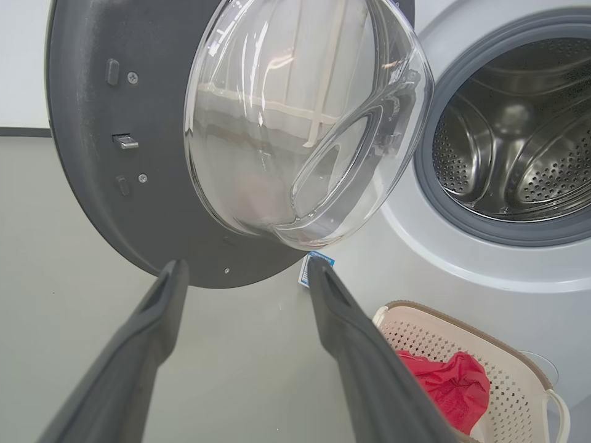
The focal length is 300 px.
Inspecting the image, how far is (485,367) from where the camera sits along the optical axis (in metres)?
0.596

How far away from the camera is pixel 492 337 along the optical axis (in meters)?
0.586

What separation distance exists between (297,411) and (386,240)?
386 mm

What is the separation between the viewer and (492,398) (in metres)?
0.591

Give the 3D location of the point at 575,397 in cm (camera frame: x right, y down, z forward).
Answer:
(50.1, 31.5, 54.7)

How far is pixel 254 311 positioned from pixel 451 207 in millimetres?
442

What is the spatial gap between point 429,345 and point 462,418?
0.601 ft

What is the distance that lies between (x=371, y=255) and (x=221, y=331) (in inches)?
14.78

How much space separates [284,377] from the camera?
54.7cm

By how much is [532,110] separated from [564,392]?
0.618 m

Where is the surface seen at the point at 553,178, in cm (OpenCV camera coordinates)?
(62.6, -10.4, 78.6)

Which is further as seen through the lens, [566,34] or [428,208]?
[428,208]

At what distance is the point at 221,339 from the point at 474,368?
444 mm

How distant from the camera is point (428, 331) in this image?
24.99 inches

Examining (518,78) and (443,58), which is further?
(518,78)

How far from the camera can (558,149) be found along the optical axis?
763mm

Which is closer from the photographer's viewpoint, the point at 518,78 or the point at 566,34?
the point at 566,34

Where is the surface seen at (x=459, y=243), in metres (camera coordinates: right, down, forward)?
(0.306, 0.043, 0.594)

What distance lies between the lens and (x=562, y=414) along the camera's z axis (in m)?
0.495

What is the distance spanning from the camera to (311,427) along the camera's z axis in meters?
0.488

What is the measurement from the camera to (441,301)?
642 millimetres
